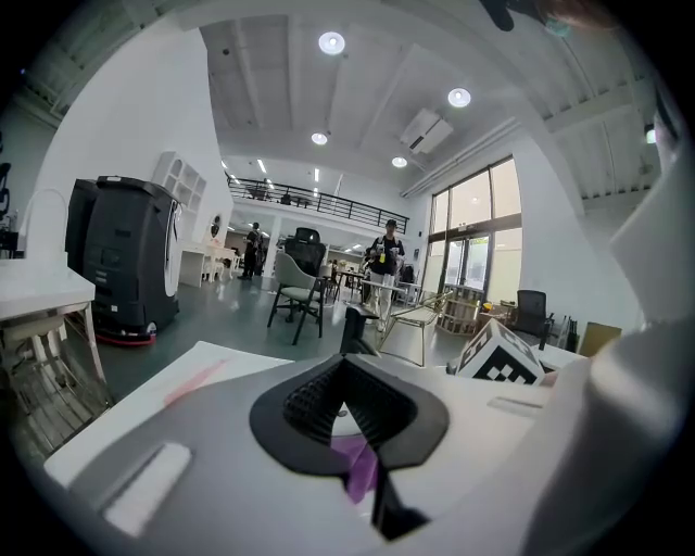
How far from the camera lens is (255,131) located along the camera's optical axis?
15.039 ft

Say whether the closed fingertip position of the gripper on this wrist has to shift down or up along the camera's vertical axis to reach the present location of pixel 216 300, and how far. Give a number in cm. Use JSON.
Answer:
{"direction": "down", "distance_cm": 30.1}

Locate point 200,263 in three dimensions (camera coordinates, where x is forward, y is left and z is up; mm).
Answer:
(2147, 2251, 175)

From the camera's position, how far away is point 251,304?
2137 mm

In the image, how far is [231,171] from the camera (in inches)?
227.82

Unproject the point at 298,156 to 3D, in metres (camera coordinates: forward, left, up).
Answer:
(5.275, 1.610, 4.413)

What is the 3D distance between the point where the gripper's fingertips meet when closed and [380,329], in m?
2.285

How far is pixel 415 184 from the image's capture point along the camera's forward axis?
17.550ft

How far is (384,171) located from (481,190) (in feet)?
11.822

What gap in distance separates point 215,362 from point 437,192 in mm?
7047

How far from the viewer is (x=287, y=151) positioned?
5.144 m

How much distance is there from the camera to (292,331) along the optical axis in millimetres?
1588

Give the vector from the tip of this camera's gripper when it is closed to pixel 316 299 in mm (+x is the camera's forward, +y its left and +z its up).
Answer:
(1428, 242, -184)

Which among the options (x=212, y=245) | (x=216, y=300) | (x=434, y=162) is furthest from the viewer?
(x=434, y=162)

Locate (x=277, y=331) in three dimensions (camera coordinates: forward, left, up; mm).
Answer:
(1510, 628, -569)

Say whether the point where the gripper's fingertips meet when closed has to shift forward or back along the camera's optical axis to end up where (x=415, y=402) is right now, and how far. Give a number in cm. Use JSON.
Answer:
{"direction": "back", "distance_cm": 5.6}

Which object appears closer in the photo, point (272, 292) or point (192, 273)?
point (192, 273)

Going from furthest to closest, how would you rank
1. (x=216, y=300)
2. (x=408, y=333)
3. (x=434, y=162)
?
(x=434, y=162) > (x=408, y=333) > (x=216, y=300)

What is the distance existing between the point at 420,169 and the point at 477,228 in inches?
131.96

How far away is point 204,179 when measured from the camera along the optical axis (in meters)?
2.075

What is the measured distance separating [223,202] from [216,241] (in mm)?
920

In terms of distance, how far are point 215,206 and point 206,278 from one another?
58.94 inches

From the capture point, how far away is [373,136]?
4.587 metres

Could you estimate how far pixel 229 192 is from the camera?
3.280 m

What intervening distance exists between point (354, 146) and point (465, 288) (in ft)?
19.737

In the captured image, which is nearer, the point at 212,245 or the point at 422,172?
the point at 212,245

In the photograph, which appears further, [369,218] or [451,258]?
[369,218]
